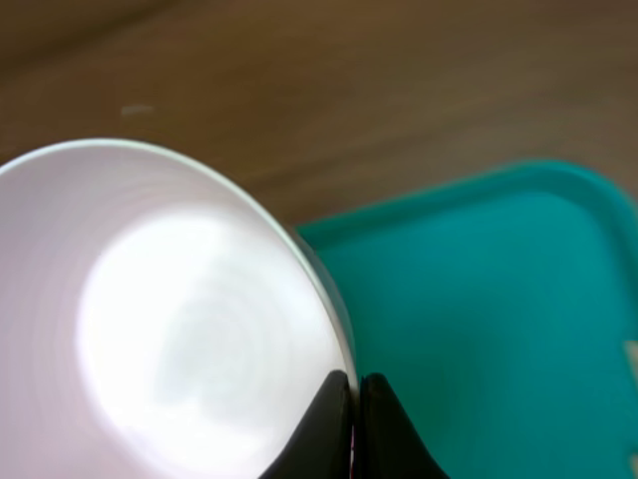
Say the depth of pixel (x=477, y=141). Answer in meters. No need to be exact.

0.25 m.

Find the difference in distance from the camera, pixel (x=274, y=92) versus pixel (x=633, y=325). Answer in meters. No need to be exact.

0.10 m.

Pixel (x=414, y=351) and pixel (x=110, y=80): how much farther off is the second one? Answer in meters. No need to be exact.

0.12 m.

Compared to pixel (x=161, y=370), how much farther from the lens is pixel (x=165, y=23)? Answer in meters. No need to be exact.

0.22 m.

